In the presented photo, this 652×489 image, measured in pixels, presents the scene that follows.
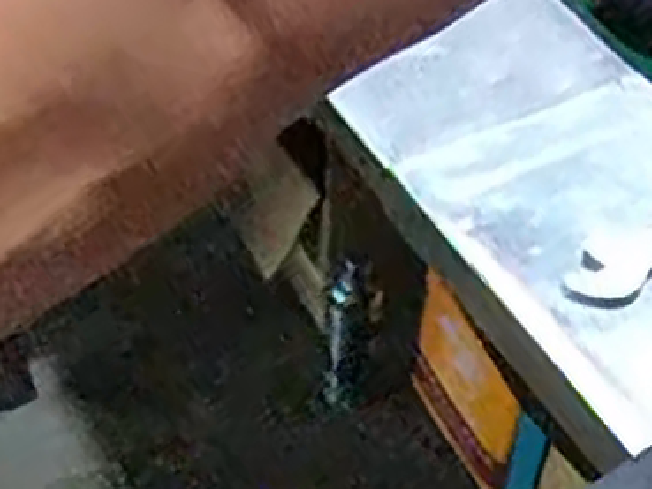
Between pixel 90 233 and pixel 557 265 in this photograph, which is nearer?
pixel 90 233

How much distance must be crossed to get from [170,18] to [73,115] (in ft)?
0.082

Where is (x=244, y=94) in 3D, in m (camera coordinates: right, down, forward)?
(-0.016, -0.029, 0.237)

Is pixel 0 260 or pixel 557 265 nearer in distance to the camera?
pixel 0 260

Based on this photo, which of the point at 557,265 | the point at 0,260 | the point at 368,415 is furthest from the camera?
the point at 368,415

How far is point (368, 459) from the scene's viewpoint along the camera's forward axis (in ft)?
4.620

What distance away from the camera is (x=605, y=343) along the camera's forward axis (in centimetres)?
76.8

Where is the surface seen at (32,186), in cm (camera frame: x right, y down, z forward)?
(-5.1, -1.0, 21.6)

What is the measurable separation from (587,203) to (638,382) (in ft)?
0.409

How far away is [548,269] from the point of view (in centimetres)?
76.9

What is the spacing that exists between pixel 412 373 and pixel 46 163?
3.994ft

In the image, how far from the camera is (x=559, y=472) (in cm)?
114.7

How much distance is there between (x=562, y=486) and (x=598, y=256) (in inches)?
17.11

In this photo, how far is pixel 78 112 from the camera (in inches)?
8.63

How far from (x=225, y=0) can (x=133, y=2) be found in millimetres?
17

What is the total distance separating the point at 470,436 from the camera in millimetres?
1404

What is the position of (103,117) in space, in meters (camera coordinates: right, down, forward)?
(-0.040, -0.023, 0.222)

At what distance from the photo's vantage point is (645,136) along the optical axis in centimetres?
82.5

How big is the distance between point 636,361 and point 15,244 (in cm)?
61.9

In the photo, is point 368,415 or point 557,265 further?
point 368,415

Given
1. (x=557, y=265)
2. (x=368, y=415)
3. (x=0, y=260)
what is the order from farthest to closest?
(x=368, y=415) > (x=557, y=265) > (x=0, y=260)

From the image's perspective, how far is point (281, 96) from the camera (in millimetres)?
242

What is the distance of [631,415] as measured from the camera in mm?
790
